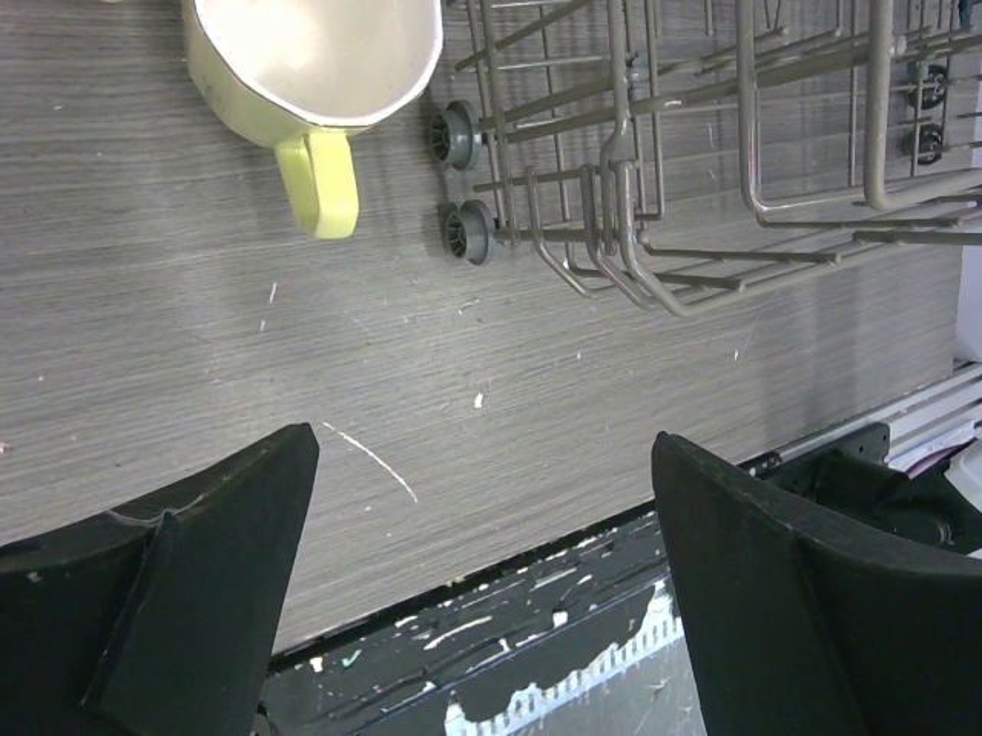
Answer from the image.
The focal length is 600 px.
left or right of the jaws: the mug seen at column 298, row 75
Left.
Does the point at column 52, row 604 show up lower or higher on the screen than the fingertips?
Lower.
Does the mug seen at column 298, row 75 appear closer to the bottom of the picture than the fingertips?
No.
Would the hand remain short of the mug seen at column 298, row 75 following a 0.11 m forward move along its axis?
Yes.
